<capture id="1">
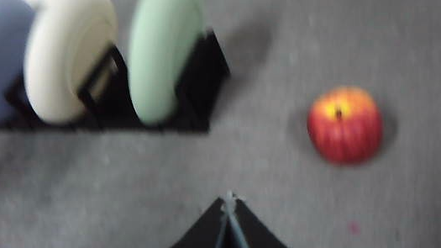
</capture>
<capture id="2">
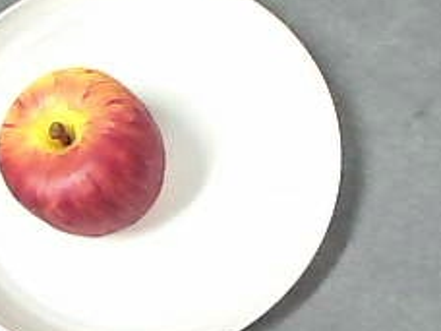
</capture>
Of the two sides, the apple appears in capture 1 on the right.
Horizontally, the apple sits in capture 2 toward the left.
